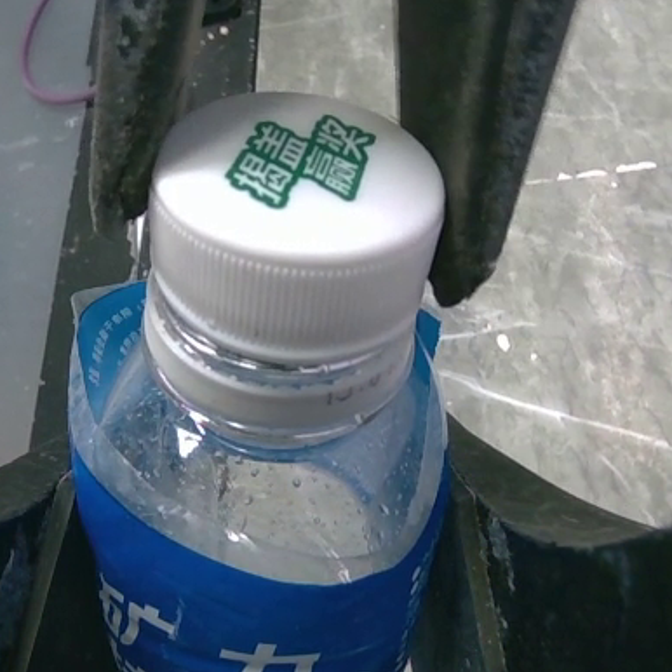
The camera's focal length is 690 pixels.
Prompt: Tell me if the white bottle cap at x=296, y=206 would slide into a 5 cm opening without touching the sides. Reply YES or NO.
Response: YES

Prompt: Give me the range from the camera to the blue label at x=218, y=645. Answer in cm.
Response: Approximately 8 cm.

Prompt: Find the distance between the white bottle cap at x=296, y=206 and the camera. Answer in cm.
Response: 6 cm, roughly.

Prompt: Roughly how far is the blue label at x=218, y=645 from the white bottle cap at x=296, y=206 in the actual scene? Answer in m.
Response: Roughly 0.05 m.

